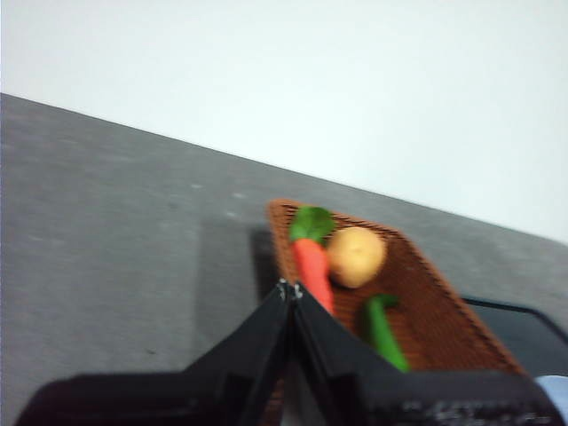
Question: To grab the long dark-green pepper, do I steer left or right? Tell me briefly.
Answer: From what I can see, right.

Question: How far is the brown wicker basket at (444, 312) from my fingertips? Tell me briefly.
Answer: 32.3 centimetres in a straight line.

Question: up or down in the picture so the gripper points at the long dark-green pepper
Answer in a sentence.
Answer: Move down in the image.

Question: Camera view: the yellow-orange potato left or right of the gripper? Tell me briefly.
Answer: Right, no doubt.

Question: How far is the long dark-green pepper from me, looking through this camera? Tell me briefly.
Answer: About 34.4 centimetres from the camera.

